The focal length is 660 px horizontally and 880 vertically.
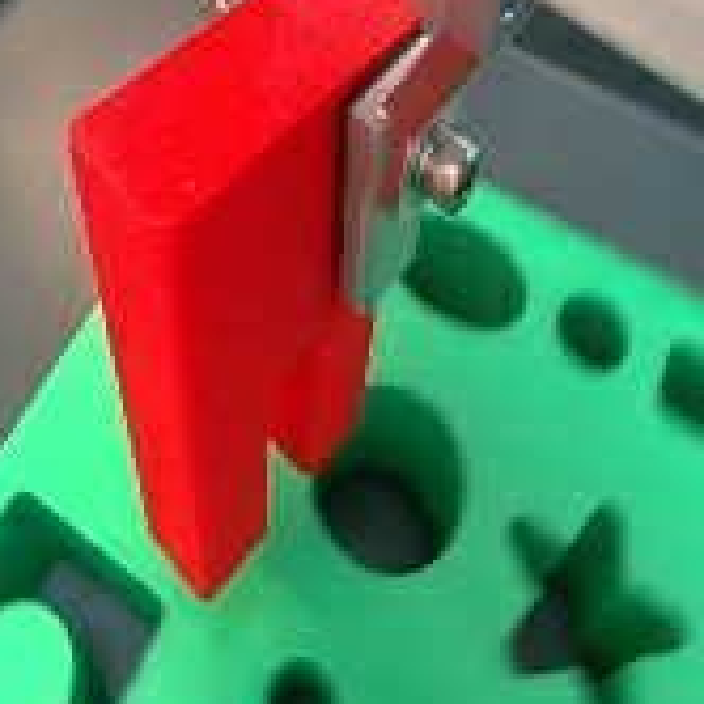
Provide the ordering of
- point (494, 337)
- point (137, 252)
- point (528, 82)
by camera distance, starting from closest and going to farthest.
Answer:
point (137, 252) → point (494, 337) → point (528, 82)

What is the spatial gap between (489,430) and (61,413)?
14.9 centimetres

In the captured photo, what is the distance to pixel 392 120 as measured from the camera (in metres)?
0.109

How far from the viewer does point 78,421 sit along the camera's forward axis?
0.222m

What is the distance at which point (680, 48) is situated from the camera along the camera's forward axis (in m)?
0.071

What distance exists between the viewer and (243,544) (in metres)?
0.169

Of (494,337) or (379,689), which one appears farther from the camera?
(494,337)

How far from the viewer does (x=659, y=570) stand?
0.219 meters

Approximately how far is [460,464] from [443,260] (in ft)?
0.272

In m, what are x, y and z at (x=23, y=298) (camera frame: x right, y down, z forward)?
(-0.155, -0.019, 0.298)

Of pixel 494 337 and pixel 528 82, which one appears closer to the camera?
pixel 494 337

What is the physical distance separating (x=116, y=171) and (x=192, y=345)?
0.084 feet

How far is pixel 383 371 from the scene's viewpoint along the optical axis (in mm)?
241

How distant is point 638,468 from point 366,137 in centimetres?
16.5

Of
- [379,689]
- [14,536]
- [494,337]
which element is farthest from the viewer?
[494,337]

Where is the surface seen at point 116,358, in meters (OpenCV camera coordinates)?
(-0.046, 0.001, 0.125)

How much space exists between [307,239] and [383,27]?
0.031 m

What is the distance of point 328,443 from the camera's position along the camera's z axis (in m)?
0.183

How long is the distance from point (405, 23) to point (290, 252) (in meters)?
0.036

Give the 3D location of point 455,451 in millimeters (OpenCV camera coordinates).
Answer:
(35, 26, 234)

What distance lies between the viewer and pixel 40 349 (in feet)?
0.944

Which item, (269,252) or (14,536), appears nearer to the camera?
(269,252)

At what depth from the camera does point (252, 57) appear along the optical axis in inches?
4.33
